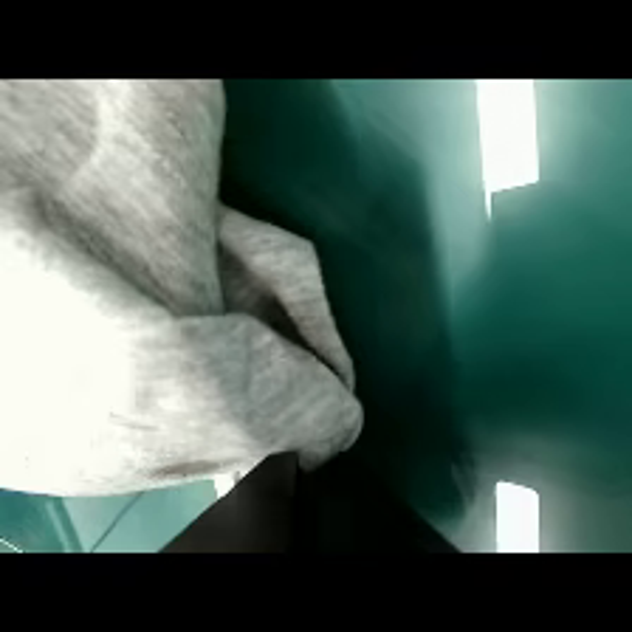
The surface at (362,376) closer than the surface at (574,433)? Return a boolean.
Answer: False
Need depth of the surface at (568,232) from the camera. Answer in cm. Tell me briefly.
Answer: 11.0 cm from the camera.
How far apart, point to point, are the surface at (441,102) and the surface at (308,323)? Answer in cm. Tell me briefly.
Answer: 5.0 cm or so.
What's the depth to the surface at (523,328)? Answer in cm. Tell me briefly.
Answer: Roughly 12.4 cm from the viewpoint.
The surface at (308,323) or the surface at (441,102): which one is farther away from the camera? Tell me briefly.
Answer: That would be the surface at (308,323).
Tell me the distance between the surface at (540,407) and the surface at (523,328). Answer in cm. Tell me briefly.
Answer: I'd say 1.8 cm.
Tell me the distance from the viewpoint to the surface at (540,407). Answer in cm. Tell me briefly.
Answer: 13.1 cm from the camera.
